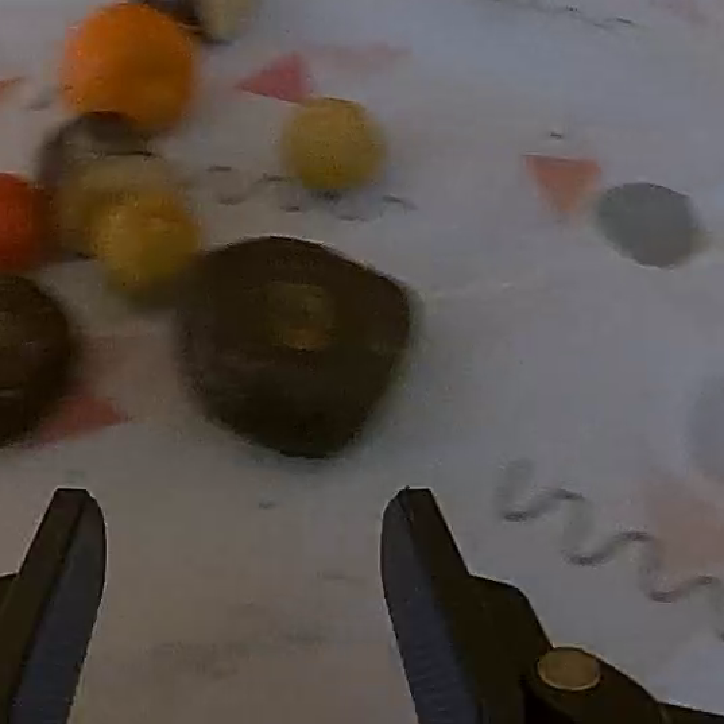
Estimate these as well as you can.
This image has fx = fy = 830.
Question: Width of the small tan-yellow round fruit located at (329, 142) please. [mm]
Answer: 26 mm

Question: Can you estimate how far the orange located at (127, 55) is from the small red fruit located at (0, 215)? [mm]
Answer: 59 mm

